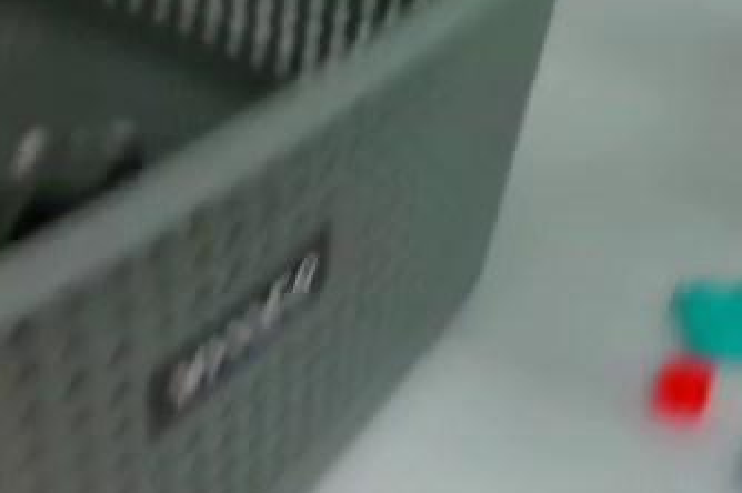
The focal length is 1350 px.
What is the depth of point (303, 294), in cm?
29.6
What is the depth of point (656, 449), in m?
0.42
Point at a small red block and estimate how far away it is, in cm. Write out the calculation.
Position in the image: (685, 380)
Edge pixels: (676, 420), (690, 357)
Span in pixels = sqrt((690 - 676)**2 + (420 - 357)**2) = 65 px
Actual span ~ 2.1 cm
Distance = focal length * actual span / span in pixels = 1350 * 2.1 / 65 = 43.6 cm
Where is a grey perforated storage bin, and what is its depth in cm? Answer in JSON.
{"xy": [92, 418], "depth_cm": 24.2}
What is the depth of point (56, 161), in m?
0.46
